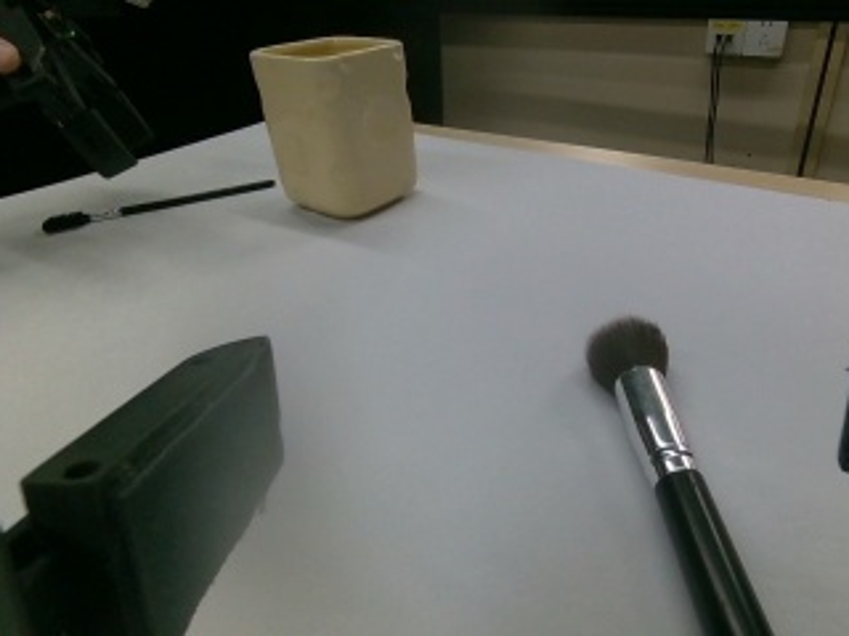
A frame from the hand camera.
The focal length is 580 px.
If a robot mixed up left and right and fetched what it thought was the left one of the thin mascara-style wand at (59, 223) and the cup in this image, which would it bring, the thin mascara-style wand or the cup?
the cup
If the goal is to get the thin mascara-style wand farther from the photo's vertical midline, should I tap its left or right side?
right
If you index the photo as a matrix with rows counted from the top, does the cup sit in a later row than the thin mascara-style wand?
no
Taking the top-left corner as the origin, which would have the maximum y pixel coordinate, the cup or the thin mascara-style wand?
the thin mascara-style wand
